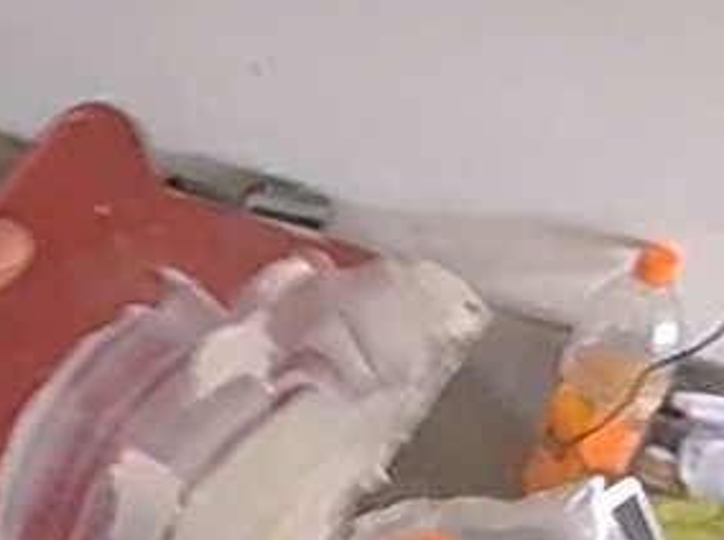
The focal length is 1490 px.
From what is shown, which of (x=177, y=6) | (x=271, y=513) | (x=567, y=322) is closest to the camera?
(x=271, y=513)

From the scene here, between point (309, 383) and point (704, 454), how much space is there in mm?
976

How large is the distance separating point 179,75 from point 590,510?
0.438 metres

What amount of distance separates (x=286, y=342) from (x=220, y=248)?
0.102 ft

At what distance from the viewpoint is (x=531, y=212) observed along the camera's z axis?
1161 mm

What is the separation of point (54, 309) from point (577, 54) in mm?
700

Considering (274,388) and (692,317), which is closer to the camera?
(274,388)

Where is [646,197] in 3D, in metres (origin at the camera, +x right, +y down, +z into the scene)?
(0.202, -0.051, 1.095)

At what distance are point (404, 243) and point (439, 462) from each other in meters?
0.215

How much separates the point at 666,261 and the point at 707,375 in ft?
0.796

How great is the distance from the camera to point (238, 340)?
380 mm

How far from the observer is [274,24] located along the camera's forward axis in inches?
41.86

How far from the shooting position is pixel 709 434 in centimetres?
129.7

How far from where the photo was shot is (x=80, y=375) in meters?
0.367

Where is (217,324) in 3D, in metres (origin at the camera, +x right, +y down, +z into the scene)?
(-0.037, 0.014, 0.380)

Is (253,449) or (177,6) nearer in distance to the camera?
(253,449)

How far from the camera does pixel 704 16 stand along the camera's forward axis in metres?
0.955

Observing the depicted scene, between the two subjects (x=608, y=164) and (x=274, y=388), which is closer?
(x=274, y=388)

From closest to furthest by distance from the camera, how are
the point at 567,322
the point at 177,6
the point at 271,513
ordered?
the point at 271,513, the point at 177,6, the point at 567,322

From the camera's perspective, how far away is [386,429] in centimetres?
38.1

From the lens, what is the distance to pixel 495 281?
1.234 meters

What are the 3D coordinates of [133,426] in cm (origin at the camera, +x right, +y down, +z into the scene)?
(-5.7, 3.9, 36.6)

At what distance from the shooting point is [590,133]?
1070 millimetres
